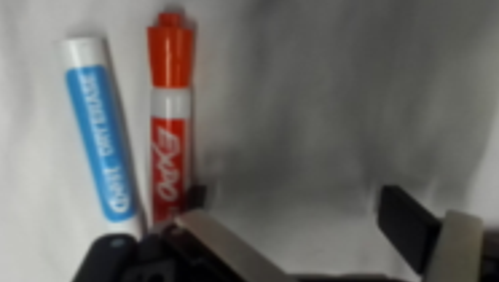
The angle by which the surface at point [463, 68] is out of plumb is 90°.
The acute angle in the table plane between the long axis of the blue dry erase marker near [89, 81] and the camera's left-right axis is 82°.
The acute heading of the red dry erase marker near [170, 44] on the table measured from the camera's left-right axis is 87°.
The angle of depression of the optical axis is 75°.
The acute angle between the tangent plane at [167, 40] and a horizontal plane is 3°.
